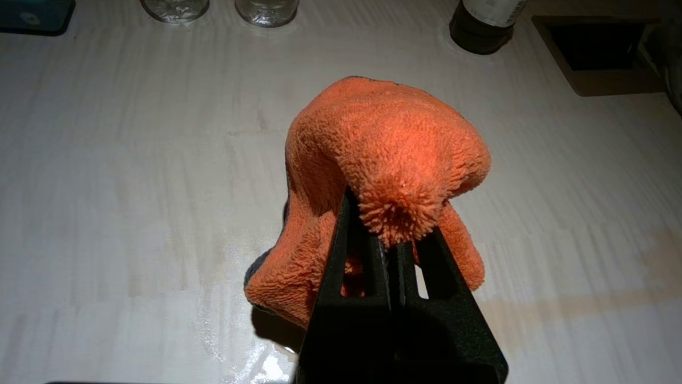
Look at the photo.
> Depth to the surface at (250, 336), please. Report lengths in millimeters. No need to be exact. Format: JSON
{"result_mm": 248}
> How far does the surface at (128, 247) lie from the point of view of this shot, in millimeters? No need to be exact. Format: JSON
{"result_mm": 263}
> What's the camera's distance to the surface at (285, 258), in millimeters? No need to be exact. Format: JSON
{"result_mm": 147}
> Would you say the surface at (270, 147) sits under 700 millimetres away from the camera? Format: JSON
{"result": true}
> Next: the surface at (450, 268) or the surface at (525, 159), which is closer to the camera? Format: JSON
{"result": "surface at (450, 268)"}
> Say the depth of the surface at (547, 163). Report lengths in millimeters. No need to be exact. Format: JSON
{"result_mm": 359}
